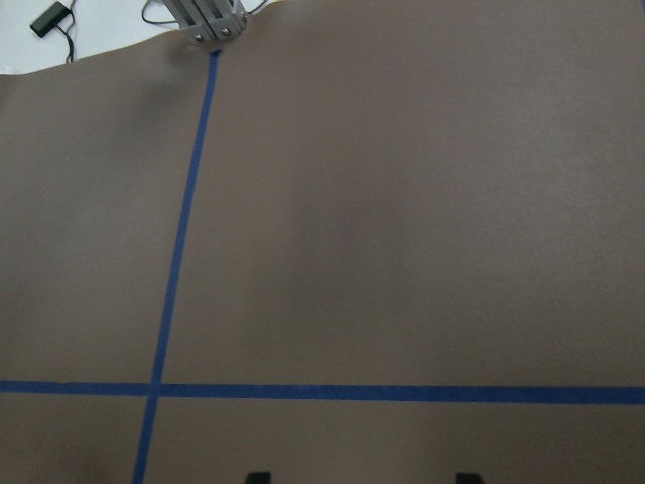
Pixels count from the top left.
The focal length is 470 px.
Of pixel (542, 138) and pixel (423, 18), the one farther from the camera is pixel (423, 18).
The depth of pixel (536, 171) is 13.5 inches.
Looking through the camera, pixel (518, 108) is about 14.4 inches away.
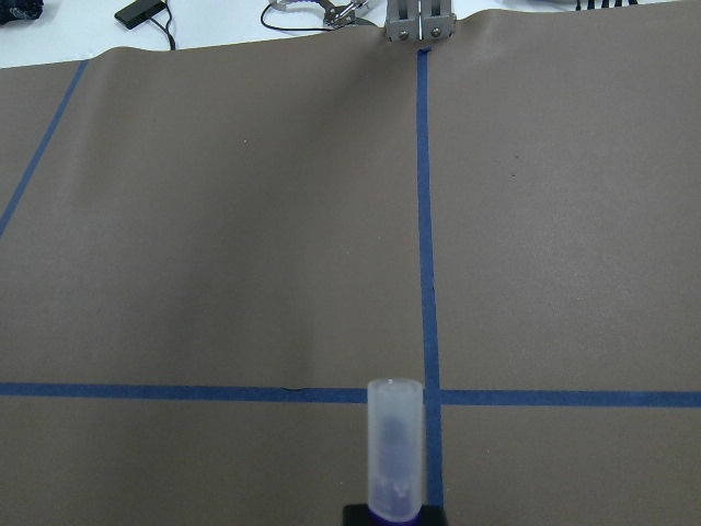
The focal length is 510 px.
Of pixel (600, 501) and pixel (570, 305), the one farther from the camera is pixel (570, 305).
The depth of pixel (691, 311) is 13.4 inches.
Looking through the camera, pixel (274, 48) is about 22.0 inches away.
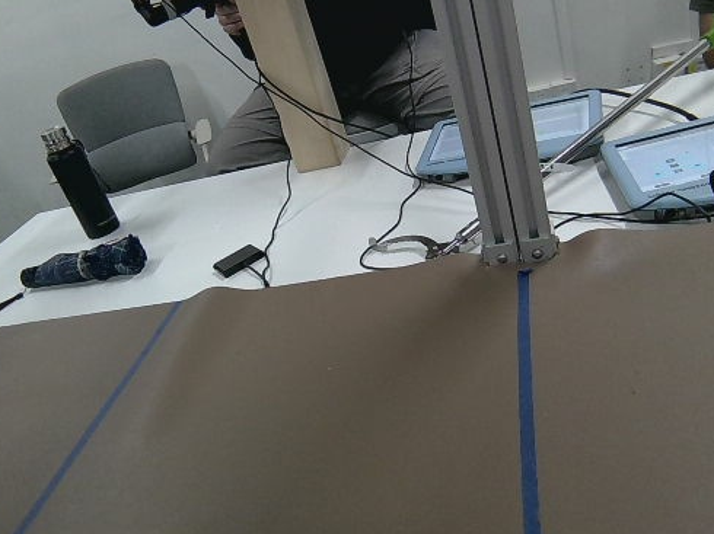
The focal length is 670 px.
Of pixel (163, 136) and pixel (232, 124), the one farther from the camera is pixel (163, 136).
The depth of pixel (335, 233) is 42.7 inches.
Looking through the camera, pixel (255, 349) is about 26.2 inches away.
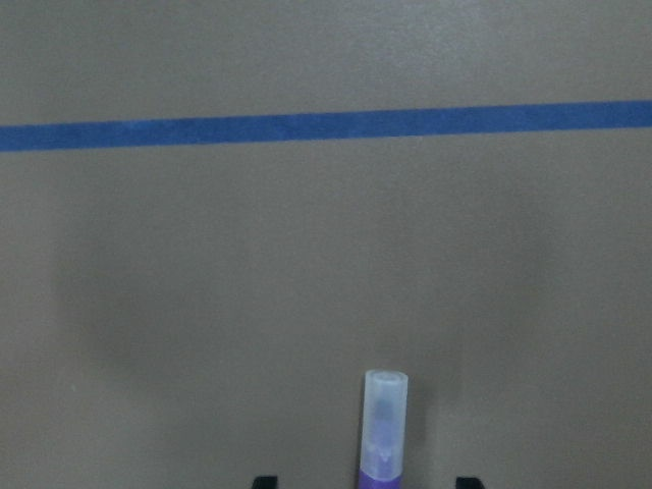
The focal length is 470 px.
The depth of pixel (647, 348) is 6.8 inches.
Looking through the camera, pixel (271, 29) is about 6.7 inches away.
